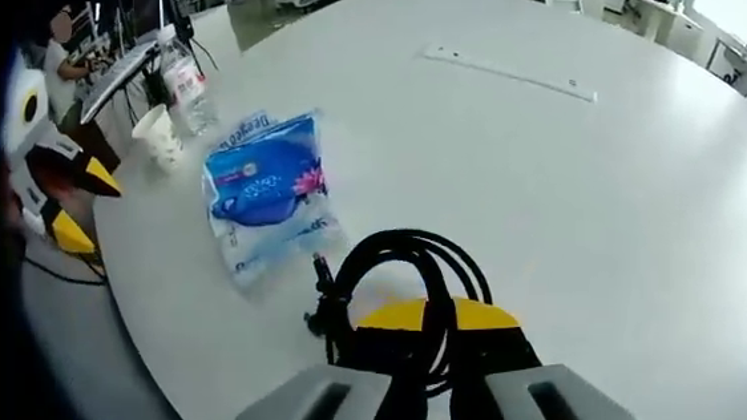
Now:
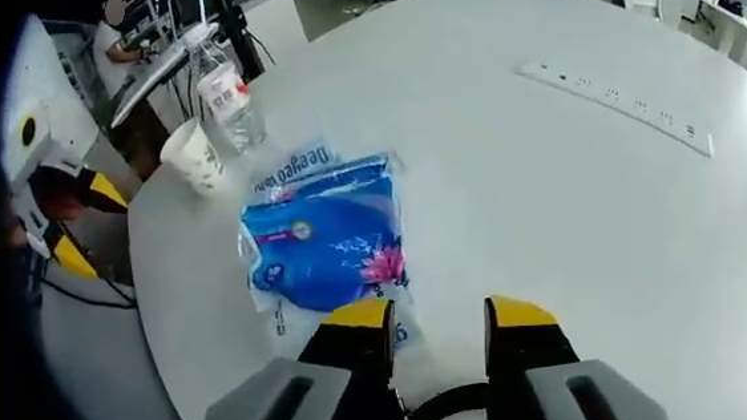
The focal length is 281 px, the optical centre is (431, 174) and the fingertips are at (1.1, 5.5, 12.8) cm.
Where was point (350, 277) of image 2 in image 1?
[285, 194]
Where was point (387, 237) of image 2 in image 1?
[311, 161]
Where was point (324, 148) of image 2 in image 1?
[266, 115]
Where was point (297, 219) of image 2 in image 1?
[246, 161]
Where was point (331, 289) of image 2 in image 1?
[271, 205]
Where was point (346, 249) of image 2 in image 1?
[282, 176]
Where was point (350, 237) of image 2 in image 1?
[285, 167]
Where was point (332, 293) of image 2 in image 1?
[271, 208]
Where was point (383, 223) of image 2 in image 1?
[308, 152]
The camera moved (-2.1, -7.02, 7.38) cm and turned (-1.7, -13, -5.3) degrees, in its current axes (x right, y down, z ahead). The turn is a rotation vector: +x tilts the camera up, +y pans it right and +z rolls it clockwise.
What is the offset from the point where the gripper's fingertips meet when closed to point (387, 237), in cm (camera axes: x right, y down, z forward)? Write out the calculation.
In image 1: (311, 161)
Lens distortion: small
With the camera's turn undone = (311, 161) rotated by (1.7, 13, 5.3) degrees = (382, 146)
Shift in y = 146 - 237 = -91 px
Pixels from centre = 146 - 174 = -28 px
Depth = (focal length * move down - pixels from centre * move ahead) / shift = (281 * (-7.02) - (-28) * 7.38) / (-91) = (-1972.62 - (-206.64)) / (-91) = -1765.98 / (-91) = 19.4 cm
Right of the camera: about -3.1 cm
Down from the camera: about 4.5 cm
From the fingertips = (right, down, depth) - fingertips = (-3.1, 4.5, 19.4) - (1.1, 5.5, 12.8) = (-4.2, -1.0, 6.6) cm
Is that point where the fingertips would close? no
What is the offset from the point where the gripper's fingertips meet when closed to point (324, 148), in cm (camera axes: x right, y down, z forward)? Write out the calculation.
In image 1: (266, 115)
Lens distortion: too large to triangulate
Depth: about 25.3 cm
Right of the camera: about -10.2 cm
Down from the camera: about -2.5 cm
From the fingertips = (right, down, depth) - fingertips = (-10.2, -2.5, 25.3) - (1.1, 5.5, 12.8) = (-11.3, -8.0, 12.5) cm
Is that point where the fingertips would close? no
